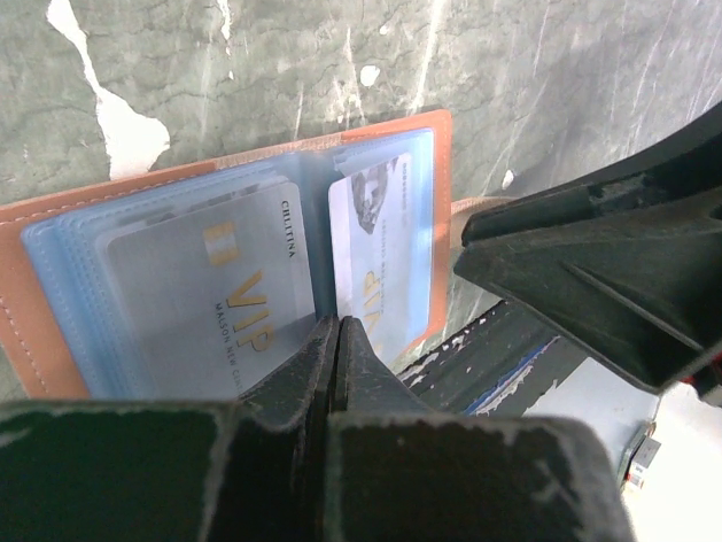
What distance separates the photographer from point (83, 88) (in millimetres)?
101

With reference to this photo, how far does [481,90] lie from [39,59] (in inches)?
6.25

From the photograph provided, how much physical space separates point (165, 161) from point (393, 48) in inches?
3.43

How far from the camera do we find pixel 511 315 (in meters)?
0.275

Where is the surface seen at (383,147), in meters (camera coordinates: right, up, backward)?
(0.008, 0.042, -0.154)

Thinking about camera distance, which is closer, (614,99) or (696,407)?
(614,99)

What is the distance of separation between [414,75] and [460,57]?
0.027 metres

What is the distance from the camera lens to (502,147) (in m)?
0.216

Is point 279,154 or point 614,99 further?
point 614,99

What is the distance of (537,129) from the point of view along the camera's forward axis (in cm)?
23.3

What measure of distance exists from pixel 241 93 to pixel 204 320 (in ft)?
0.208

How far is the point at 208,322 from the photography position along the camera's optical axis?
0.117 metres

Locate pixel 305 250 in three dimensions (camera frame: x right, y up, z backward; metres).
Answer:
(-0.016, 0.006, -0.133)

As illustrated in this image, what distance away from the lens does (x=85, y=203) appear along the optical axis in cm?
10.8

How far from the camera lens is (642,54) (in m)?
0.289

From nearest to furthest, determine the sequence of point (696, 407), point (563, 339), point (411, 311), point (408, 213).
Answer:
1. point (408, 213)
2. point (411, 311)
3. point (563, 339)
4. point (696, 407)

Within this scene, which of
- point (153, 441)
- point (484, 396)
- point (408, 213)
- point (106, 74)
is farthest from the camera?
point (484, 396)

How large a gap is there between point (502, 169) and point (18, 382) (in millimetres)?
206

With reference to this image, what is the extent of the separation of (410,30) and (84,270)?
0.425ft

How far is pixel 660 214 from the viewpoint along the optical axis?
13.1cm

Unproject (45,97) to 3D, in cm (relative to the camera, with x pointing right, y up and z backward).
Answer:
(-6.9, 3.8, -9.7)

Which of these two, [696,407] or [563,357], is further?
[696,407]

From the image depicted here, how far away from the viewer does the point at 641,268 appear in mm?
141
